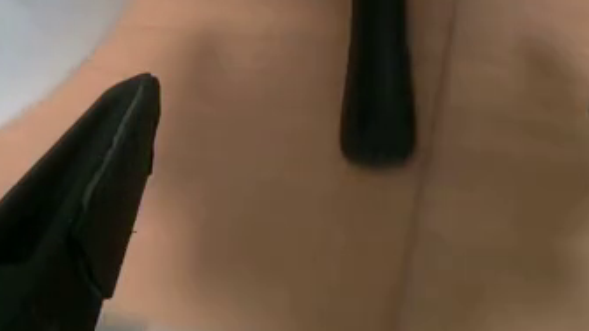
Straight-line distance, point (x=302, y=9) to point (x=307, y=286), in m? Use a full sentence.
The actual distance between point (x=302, y=9) and point (x=307, y=286) is close to 0.092 m.

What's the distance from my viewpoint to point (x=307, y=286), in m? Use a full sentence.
The distance from the camera to point (x=307, y=286) is 0.173 m.

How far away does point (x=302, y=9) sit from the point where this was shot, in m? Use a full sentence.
In this image, the depth of point (x=302, y=9) is roughly 0.196 m.

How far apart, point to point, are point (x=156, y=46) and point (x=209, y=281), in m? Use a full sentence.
Measured point to point, point (x=156, y=46) and point (x=209, y=281) are 0.080 m apart.

